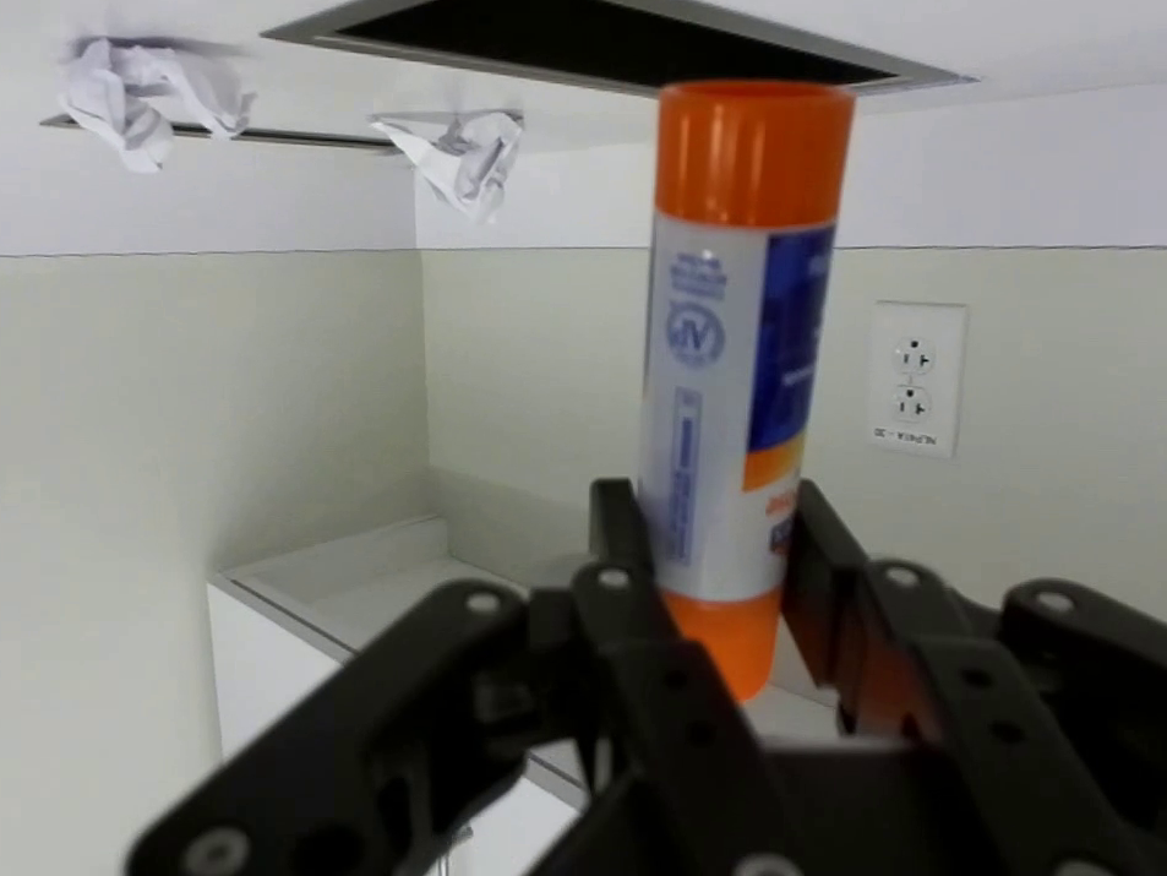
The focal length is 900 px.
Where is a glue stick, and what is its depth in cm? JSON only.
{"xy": [751, 157], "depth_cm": 11.9}
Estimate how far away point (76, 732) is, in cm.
93.1
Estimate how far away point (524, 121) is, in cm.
68.4
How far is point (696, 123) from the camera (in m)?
0.121
